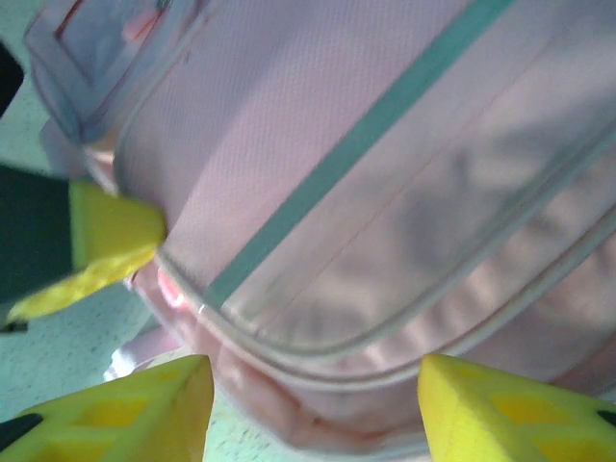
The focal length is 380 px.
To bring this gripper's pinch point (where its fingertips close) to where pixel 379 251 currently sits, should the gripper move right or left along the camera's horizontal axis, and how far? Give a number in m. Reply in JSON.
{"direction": "right", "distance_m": 0.024}

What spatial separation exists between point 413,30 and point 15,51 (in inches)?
21.78

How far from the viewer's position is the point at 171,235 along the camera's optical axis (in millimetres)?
160

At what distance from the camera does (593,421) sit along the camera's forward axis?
60 millimetres

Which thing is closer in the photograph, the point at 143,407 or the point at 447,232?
the point at 143,407

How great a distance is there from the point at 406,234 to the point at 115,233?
0.110m

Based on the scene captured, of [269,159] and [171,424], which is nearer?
[171,424]

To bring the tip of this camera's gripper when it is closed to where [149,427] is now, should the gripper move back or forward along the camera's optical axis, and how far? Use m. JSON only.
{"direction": "back", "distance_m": 0.032}

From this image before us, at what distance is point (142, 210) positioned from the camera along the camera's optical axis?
15.6 centimetres

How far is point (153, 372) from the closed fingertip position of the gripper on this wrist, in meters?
0.037

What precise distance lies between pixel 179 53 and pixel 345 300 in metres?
0.136

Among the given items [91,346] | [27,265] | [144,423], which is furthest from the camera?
[91,346]

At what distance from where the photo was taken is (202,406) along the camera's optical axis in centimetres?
8.6

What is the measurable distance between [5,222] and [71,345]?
0.799 feet

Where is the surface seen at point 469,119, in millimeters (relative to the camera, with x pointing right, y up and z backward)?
(53, 38, -125)

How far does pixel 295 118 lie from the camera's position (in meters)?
0.143

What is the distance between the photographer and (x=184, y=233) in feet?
0.519

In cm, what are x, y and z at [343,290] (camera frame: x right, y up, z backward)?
(1.2, -2.1, -14.0)

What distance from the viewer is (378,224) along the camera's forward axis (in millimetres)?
135

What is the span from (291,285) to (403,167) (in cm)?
6.0

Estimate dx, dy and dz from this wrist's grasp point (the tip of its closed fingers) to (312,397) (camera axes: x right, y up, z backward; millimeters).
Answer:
(0, -37, -74)

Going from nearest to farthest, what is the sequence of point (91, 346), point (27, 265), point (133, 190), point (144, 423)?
point (144, 423), point (27, 265), point (133, 190), point (91, 346)

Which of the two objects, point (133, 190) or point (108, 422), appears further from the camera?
point (133, 190)

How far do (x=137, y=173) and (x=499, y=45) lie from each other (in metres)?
0.153

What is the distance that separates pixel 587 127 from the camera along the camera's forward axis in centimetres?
11.8

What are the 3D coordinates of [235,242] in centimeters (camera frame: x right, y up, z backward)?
(-2.9, -0.3, -14.9)

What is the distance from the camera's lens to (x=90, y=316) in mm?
321
